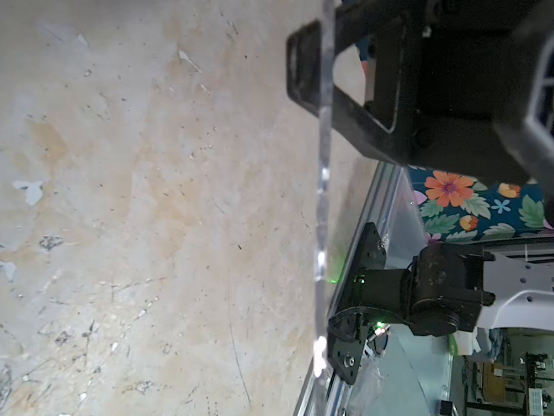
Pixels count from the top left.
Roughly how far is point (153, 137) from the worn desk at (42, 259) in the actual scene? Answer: 94 millimetres.
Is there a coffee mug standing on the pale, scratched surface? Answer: No, there is no mug on that surface.
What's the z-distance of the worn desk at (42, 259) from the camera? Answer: 191 millimetres.
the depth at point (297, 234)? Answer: 366 millimetres.
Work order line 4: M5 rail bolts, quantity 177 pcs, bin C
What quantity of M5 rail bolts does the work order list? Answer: 177 pcs
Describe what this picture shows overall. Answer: A pale, scuffed surface with chips and scratches fills the left side of the view, and the edge of a clear panel runs from top to bottom near the middle. On the right are black mechanical parts, including a robot arm with white sections mounted by a metal rail. Behind them are a dark fabric with orange flowers and green leaves and a cluttered room.
